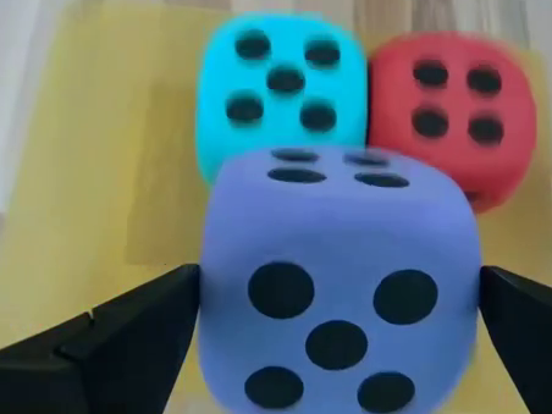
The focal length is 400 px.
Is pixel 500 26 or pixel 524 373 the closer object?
pixel 524 373

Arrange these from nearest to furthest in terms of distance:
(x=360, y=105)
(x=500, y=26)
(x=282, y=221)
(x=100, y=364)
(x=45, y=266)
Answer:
(x=100, y=364) < (x=282, y=221) < (x=360, y=105) < (x=45, y=266) < (x=500, y=26)

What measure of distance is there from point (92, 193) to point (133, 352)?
205mm

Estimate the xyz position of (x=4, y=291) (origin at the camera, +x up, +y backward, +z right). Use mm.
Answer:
(-50, -243, -159)

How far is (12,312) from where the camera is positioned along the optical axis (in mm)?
239

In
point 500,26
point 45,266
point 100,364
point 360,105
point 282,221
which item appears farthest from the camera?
point 500,26

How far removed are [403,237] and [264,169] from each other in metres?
0.044

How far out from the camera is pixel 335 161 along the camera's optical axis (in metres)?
0.127

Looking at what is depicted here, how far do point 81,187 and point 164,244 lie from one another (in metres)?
0.065

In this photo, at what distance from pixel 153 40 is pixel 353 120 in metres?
0.177

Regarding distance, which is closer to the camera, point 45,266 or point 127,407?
point 127,407

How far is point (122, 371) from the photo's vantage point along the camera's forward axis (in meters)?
0.072

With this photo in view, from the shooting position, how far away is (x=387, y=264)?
0.320ft

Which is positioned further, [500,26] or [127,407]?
[500,26]

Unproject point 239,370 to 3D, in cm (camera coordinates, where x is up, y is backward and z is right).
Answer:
(-4.3, -10.4, -0.9)

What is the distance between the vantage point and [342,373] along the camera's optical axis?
0.336ft

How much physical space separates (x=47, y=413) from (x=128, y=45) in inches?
10.85

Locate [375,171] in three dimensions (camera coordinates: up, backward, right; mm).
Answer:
(11, -118, 30)

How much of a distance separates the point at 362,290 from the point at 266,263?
2.5 centimetres

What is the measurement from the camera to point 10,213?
255 mm

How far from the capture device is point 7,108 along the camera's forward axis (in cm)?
27.3

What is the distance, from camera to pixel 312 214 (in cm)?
9.7

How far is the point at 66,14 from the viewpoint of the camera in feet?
0.956
